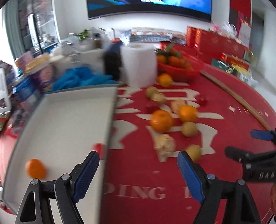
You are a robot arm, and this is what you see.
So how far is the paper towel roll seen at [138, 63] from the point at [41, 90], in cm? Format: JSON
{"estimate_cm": 26.9}
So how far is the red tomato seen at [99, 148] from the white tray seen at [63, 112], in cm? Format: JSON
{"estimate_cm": 15.1}
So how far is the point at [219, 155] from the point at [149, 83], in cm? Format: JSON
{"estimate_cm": 22.5}
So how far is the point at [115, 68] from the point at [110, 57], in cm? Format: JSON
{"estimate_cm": 3.2}
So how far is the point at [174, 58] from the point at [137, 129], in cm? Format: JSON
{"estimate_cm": 21.2}
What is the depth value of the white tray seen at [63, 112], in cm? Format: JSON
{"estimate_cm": 23.3}
